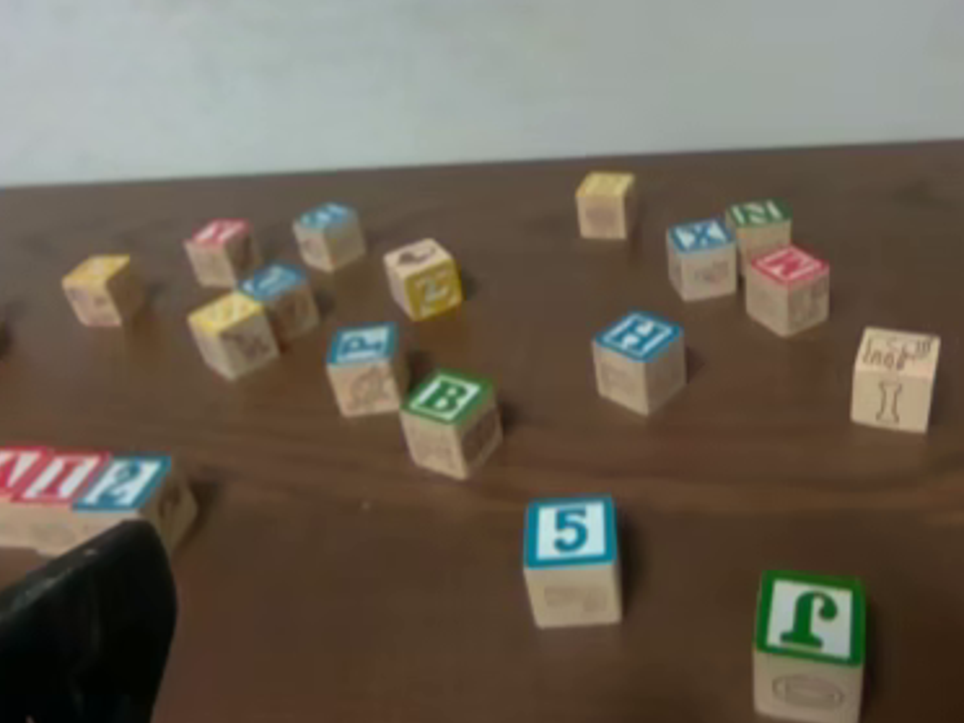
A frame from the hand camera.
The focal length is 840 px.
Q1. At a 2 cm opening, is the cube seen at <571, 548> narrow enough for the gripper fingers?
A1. No.

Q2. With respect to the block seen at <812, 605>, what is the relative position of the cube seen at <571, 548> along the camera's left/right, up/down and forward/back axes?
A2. Left by 7.0 cm, up by 0.8 cm and forward by 2.9 cm.

